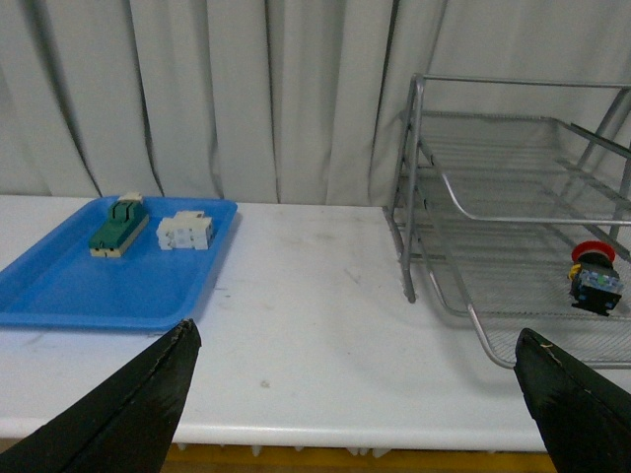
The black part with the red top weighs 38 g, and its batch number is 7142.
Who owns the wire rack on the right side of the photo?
The photo can't tell us who owns it.

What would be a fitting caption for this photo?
A robot gripper faces a white table with small parts in a blue tray and on a metal rack.

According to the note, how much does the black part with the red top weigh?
It weighs 38 g.

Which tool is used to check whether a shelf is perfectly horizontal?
A spirit level is used to check that a shelf is horizontal.

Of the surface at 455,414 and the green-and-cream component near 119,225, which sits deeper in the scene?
the green-and-cream component near 119,225

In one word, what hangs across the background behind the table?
Curtain

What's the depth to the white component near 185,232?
around 61.8 cm

